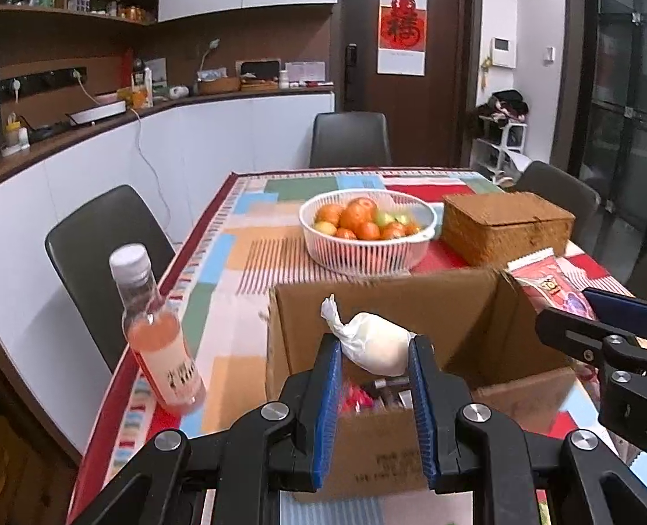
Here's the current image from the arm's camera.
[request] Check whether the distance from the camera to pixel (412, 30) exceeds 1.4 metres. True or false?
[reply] True
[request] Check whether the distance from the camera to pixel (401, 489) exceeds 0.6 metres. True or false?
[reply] False
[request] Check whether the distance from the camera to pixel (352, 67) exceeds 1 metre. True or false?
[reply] True
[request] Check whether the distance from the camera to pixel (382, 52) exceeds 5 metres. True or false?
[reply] False
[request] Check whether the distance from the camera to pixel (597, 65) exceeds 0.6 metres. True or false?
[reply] True
